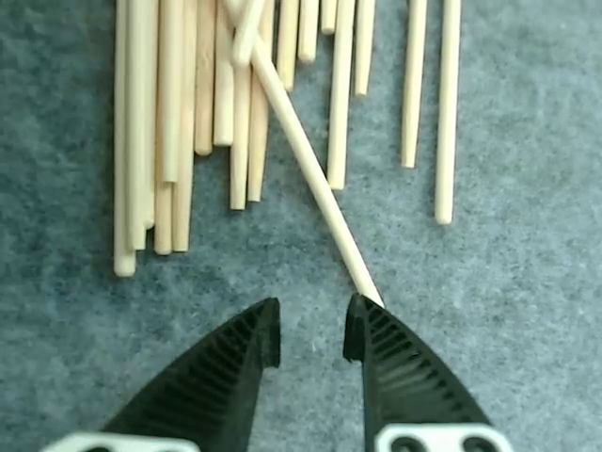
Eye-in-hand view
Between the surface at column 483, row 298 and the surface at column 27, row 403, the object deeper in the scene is the surface at column 483, row 298.
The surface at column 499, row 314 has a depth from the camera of 15.9 centimeters.
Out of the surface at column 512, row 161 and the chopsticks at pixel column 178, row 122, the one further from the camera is the surface at column 512, row 161.
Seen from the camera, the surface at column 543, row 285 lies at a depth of 16.2 centimeters.
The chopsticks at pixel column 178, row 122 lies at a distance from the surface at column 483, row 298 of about 12.6 centimeters.
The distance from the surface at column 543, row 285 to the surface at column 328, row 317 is 8.3 centimeters.
